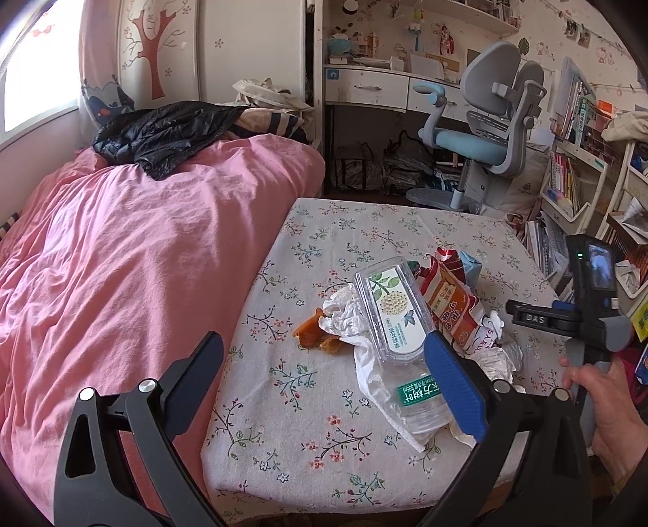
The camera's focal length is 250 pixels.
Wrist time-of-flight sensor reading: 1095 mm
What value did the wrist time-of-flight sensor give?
1095 mm
Could you estimate how far the spot at (507,229) is from the camera, in cm? Return JSON.
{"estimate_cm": 45}
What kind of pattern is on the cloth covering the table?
Small flowers and leafy sprigs
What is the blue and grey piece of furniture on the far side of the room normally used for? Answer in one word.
Sitting
Can you tell if the spot at (162,133) is closer to the camera than the orange peel at (312,335)? Return JSON.
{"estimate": false}
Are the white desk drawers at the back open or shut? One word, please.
Shut
